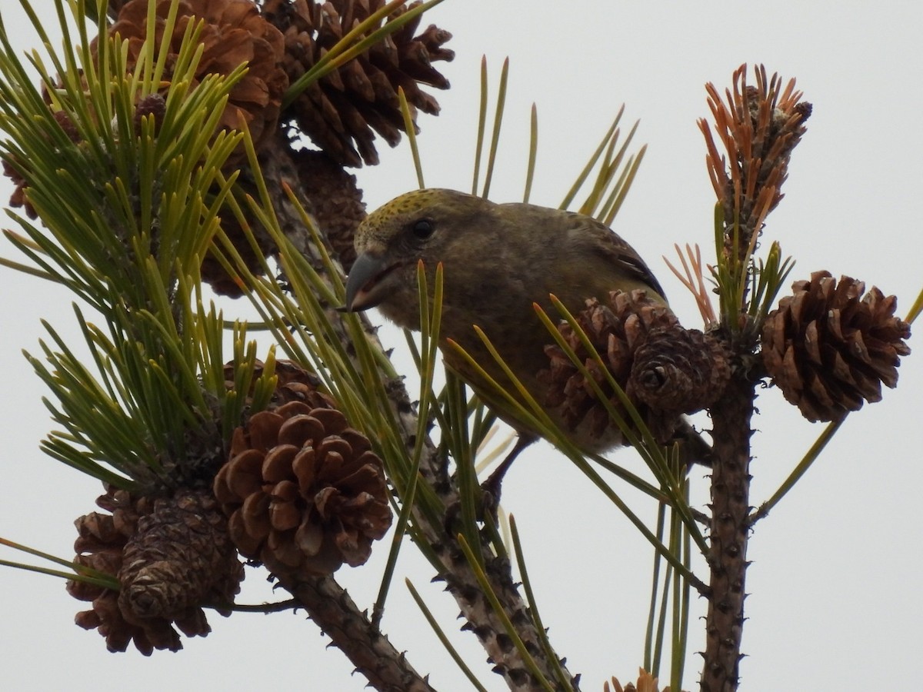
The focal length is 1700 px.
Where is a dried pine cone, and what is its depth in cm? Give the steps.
Location: (303, 490)
Opposite edges: (240, 427), (368, 558)
Span in the image = sqrt((368 - 240)**2 + (558 - 427)**2) = 183 px
Physical span ~ 4.6 cm
Depth = focal length * physical span / span in the image = 1700 * 4.6 / 183 = 42.7 cm
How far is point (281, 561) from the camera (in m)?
0.425
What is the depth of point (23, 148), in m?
0.443
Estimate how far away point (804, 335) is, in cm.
44.8
